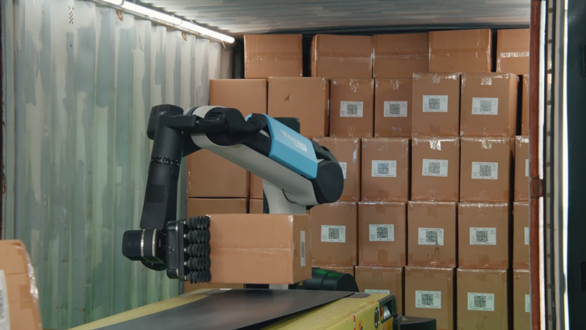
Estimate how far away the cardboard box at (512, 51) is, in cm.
452.3
